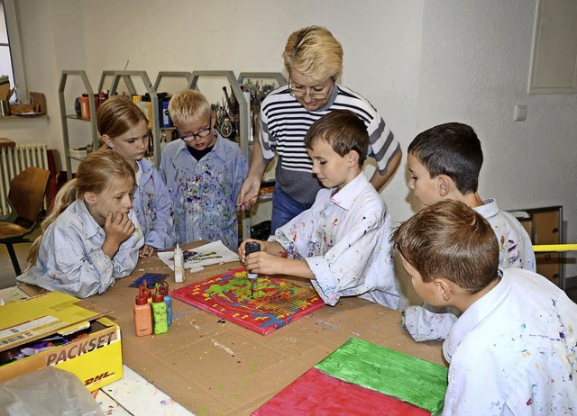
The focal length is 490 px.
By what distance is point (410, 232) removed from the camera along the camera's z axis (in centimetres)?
118

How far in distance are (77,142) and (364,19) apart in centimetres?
400

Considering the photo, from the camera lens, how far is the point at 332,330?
4.85 feet

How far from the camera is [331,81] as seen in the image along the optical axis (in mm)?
2109

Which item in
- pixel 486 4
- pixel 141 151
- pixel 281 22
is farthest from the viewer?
pixel 281 22

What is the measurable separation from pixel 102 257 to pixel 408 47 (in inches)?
75.6

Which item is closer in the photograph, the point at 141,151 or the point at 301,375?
the point at 301,375

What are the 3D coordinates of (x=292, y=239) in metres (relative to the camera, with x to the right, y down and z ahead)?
(0.02, 0.13, 2.01)

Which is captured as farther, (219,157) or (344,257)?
(219,157)

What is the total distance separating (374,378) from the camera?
3.99 feet

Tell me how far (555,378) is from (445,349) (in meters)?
0.24

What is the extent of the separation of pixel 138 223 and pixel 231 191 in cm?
80

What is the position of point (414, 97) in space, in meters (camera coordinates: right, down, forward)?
(0.70, -0.61, 2.68)

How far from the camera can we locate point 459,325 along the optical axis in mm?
1124

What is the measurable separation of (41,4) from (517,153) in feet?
17.2

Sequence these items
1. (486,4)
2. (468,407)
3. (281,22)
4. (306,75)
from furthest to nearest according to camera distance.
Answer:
(281,22)
(486,4)
(306,75)
(468,407)

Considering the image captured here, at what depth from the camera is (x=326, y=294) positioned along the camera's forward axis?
5.28 ft

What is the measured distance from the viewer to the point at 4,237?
11.8 feet

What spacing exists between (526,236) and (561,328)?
0.54 m

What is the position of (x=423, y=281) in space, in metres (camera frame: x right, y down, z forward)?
(0.33, 0.18, 1.18)

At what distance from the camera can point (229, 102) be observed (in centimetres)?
346

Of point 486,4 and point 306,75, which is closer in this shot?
point 306,75

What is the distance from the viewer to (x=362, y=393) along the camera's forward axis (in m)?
1.16
